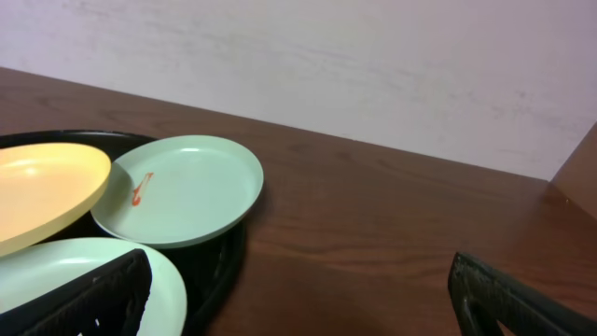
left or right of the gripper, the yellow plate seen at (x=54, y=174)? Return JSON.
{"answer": "left"}
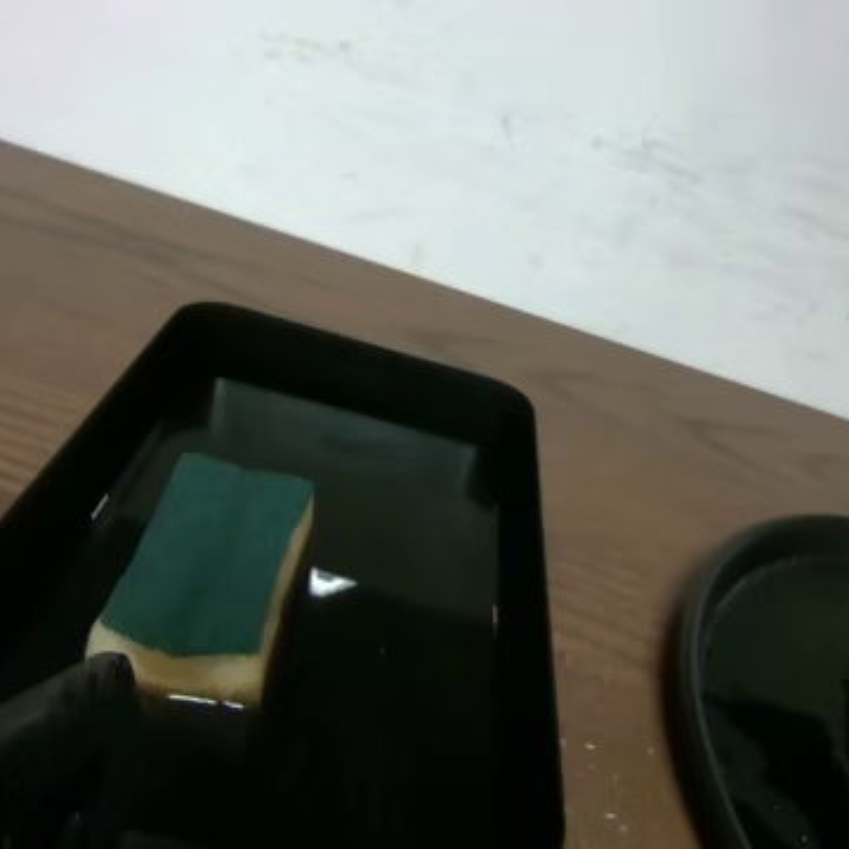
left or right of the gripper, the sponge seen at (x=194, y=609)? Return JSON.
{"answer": "left"}
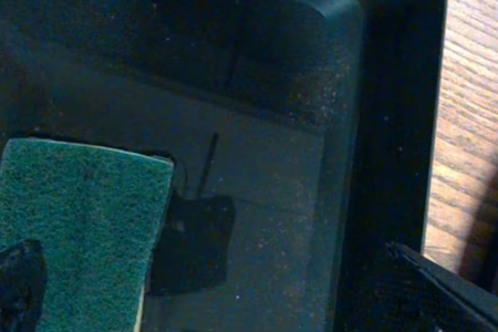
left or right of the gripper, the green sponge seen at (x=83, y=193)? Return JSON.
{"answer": "left"}
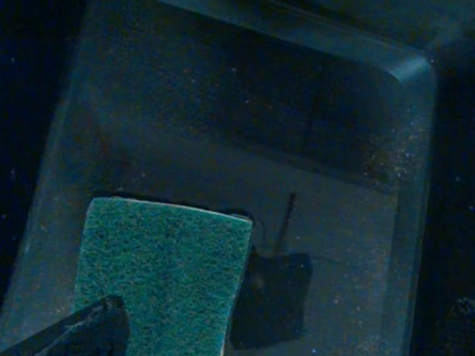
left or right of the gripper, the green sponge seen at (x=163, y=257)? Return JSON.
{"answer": "left"}
